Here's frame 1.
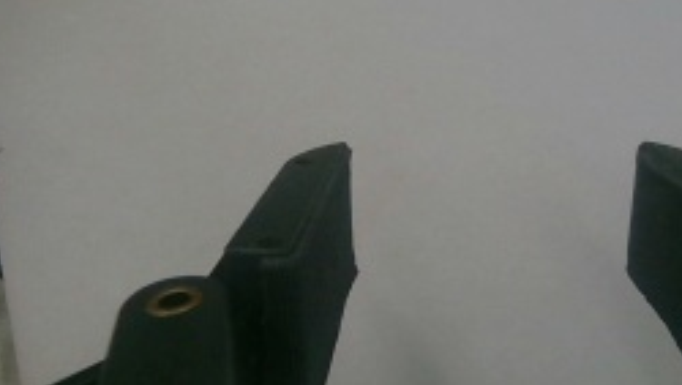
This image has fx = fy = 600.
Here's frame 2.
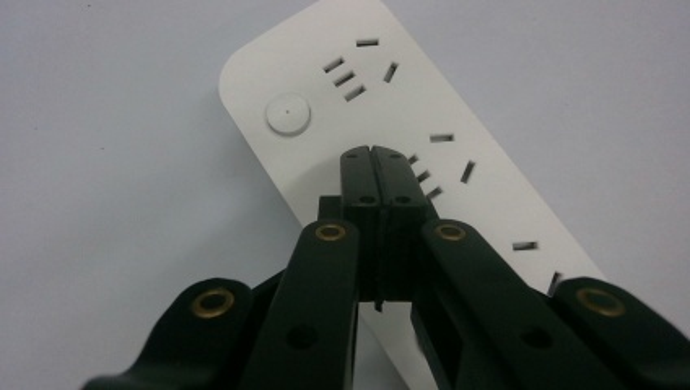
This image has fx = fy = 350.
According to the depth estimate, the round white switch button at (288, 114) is 0.11 metres from the camera.
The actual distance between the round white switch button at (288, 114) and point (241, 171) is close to 0.04 metres.
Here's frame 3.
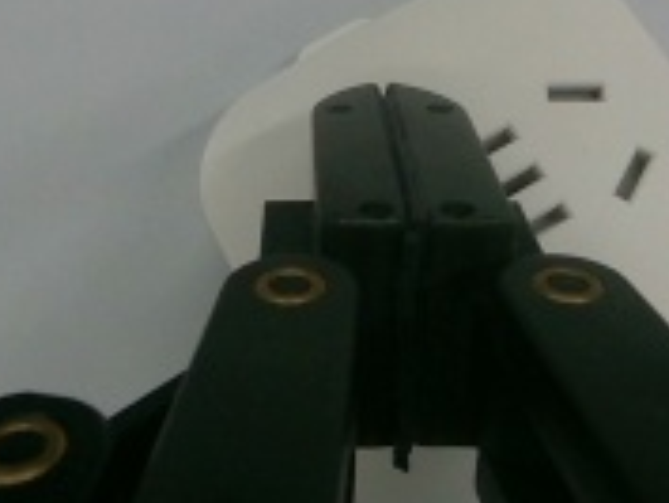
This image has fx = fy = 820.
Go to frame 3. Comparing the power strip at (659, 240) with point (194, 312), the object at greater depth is point (194, 312).
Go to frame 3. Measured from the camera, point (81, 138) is 0.15 metres away.
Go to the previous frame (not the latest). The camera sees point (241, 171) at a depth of 0.15 metres.
